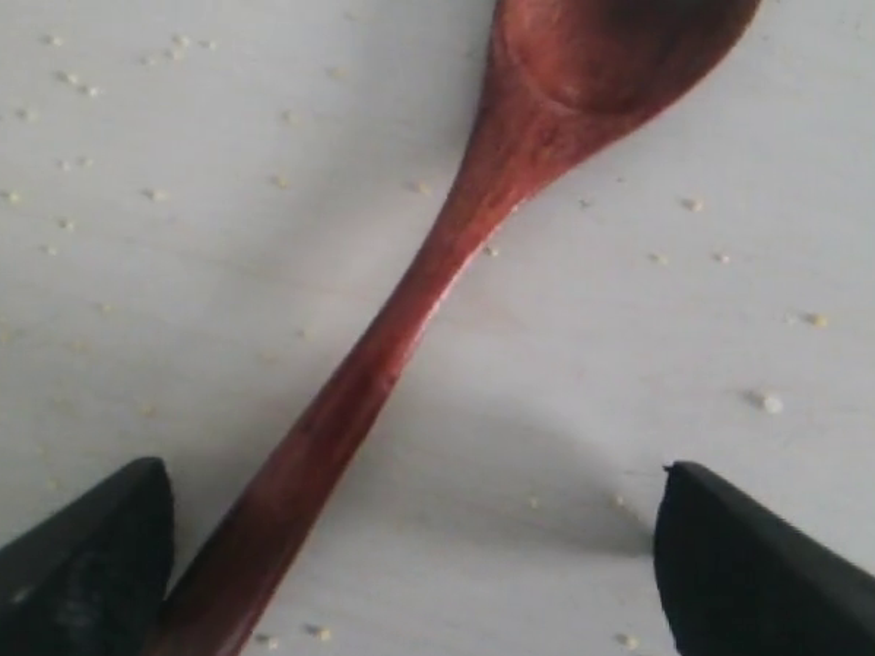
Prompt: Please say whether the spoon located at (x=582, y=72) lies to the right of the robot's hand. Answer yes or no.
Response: Yes.

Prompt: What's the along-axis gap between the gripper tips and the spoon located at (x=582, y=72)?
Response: 1.1 in.

